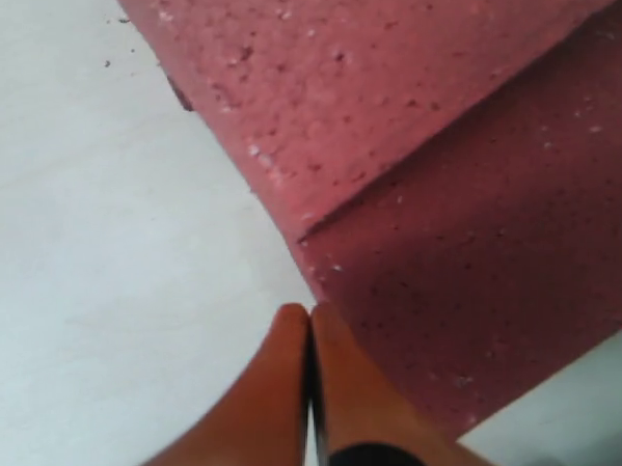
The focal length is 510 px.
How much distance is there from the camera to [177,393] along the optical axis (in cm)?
19.7

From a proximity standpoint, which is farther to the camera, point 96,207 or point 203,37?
point 96,207

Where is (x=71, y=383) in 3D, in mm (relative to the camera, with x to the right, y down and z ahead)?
(-89, 56, 193)

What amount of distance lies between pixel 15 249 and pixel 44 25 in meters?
0.09

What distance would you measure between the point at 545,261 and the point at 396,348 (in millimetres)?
52

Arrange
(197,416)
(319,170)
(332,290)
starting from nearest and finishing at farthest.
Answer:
(319,170) < (332,290) < (197,416)

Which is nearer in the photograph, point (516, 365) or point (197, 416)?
point (516, 365)

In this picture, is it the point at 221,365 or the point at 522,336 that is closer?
the point at 522,336

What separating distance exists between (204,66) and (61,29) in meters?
0.13

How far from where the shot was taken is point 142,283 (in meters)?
0.20

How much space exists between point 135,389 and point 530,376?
13.7cm

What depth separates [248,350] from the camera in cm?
20.1

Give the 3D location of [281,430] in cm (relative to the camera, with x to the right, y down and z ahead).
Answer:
(-0.4, 2.6, 7.0)

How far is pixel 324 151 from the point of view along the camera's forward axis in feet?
0.36

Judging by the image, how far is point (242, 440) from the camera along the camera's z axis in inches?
2.66

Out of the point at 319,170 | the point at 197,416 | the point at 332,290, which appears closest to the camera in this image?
the point at 319,170

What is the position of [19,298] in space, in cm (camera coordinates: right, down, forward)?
(-11.0, 2.5, 19.4)

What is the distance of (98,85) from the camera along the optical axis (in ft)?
0.67

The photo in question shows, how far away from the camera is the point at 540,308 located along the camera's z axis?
151mm

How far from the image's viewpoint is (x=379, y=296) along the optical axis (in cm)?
14.8

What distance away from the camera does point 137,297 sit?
198 millimetres

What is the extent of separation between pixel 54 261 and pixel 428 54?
0.16 metres
